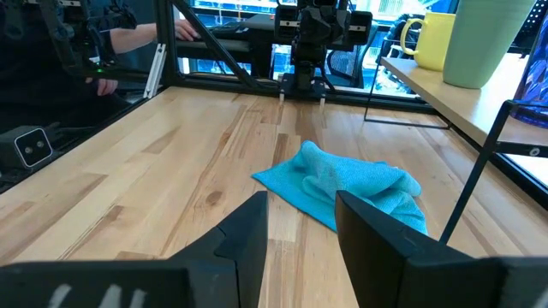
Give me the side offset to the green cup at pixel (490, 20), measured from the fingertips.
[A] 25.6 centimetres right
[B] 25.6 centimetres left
[A]
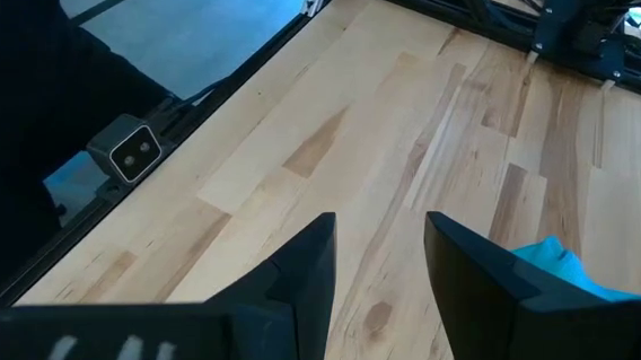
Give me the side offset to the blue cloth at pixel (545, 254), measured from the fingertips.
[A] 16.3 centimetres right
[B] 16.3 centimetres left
[A]
